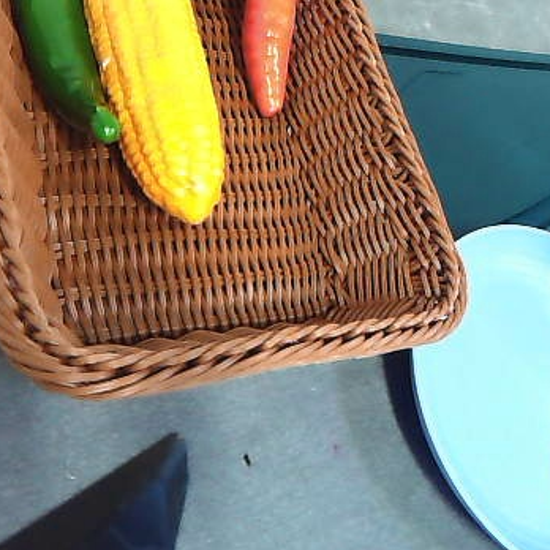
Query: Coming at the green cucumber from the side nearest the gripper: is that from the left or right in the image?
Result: Right.
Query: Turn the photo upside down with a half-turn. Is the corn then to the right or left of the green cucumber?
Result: Left.
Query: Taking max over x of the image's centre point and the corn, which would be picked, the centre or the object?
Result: The centre.
